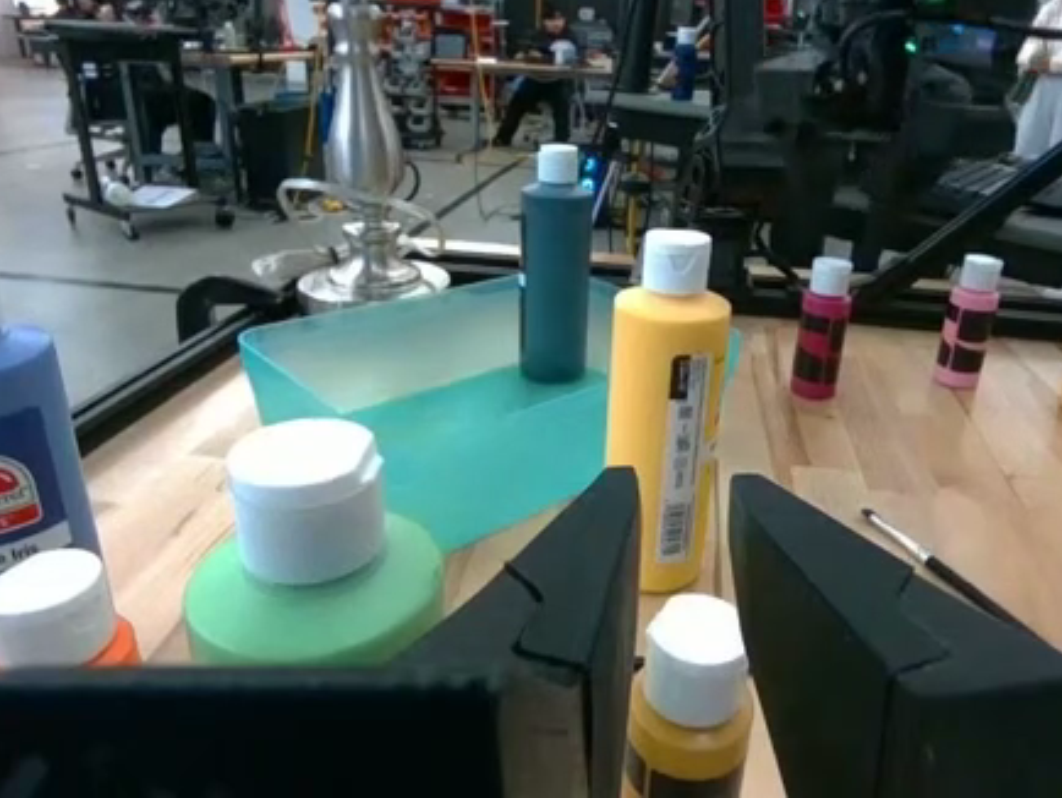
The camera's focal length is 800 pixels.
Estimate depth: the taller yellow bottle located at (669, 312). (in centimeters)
32.0

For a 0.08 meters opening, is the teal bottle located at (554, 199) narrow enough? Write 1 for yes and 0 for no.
1

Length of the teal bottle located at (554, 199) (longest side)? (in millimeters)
162

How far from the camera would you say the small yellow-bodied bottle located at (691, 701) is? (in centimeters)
19.1

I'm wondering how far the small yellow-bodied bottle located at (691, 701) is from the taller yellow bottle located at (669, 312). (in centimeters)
16.5

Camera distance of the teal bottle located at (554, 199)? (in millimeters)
513

